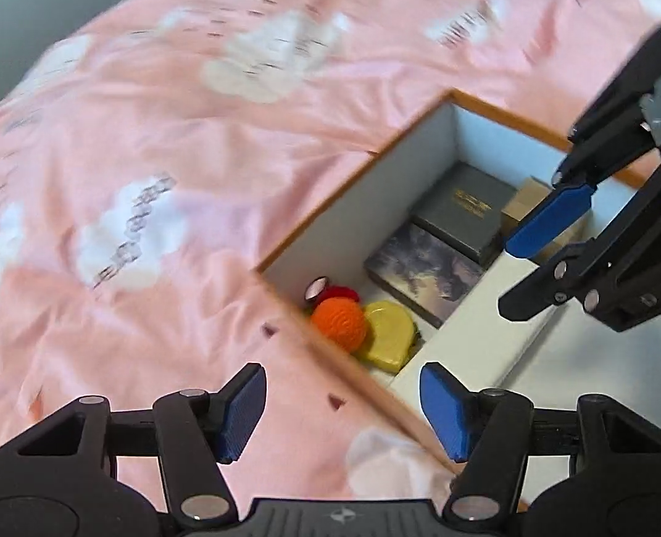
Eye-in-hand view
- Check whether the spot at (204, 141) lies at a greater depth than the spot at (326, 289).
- Yes.
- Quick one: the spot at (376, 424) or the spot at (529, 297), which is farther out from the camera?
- The spot at (376, 424).
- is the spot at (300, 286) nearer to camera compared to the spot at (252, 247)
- Yes.
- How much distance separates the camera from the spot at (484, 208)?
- About 0.335 metres.
